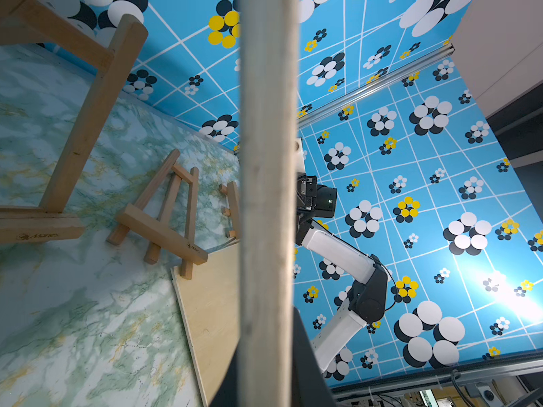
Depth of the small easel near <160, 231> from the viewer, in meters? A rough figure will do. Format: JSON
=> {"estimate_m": 0.41}
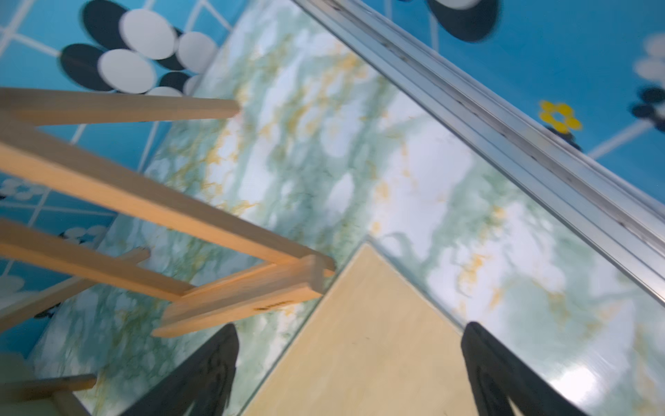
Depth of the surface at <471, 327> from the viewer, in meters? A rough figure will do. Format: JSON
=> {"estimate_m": 0.10}
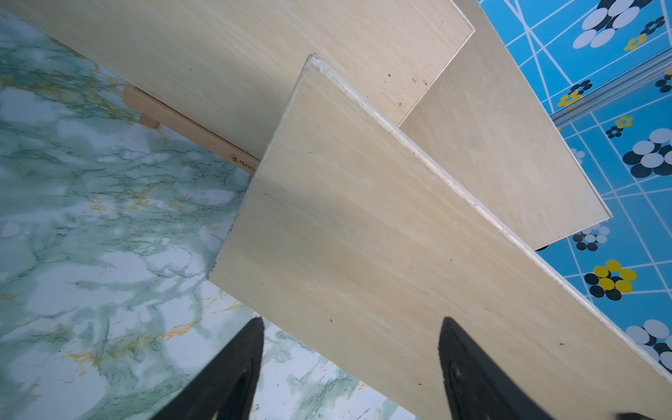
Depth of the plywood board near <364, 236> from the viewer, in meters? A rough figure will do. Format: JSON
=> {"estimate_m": 0.19}
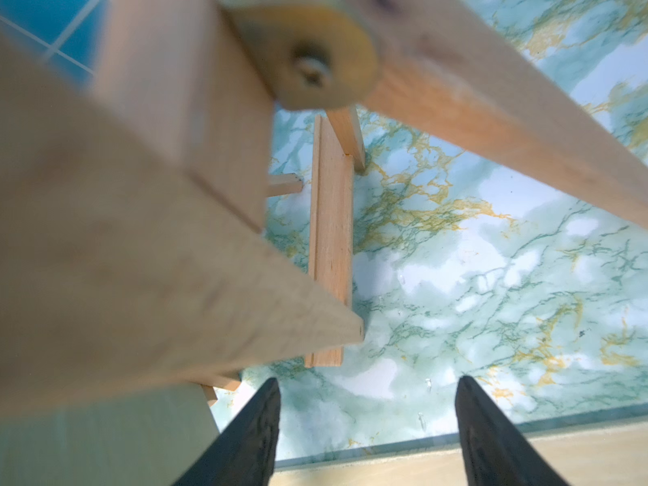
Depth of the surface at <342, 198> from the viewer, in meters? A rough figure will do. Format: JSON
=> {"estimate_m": 0.21}
